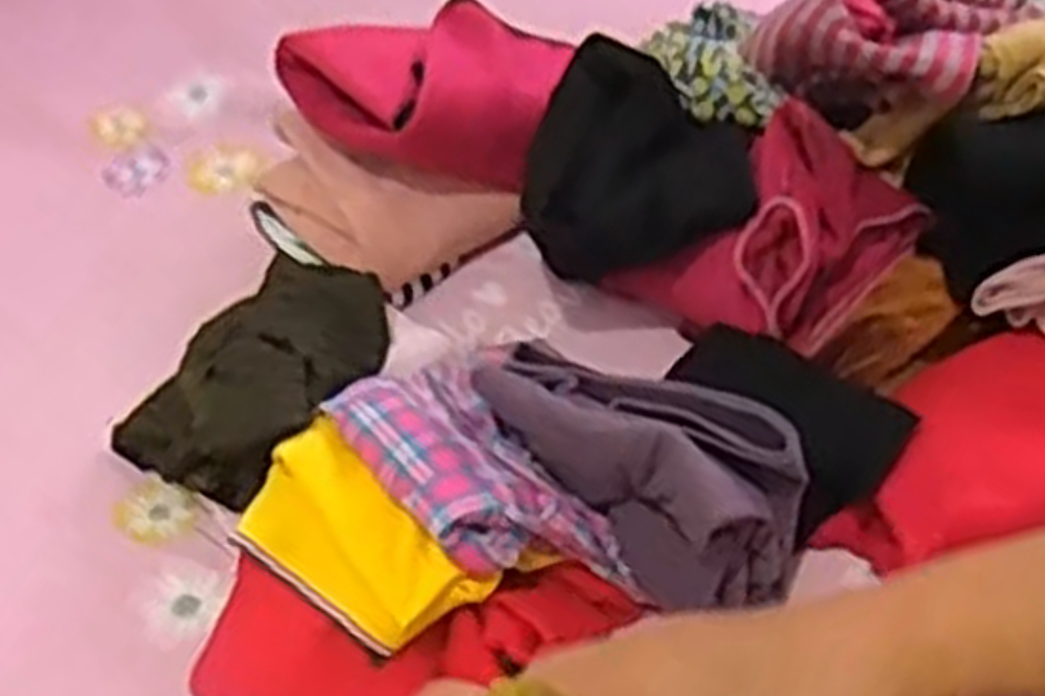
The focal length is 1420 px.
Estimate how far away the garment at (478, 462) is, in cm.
95.7
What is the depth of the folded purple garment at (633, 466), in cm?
95.3
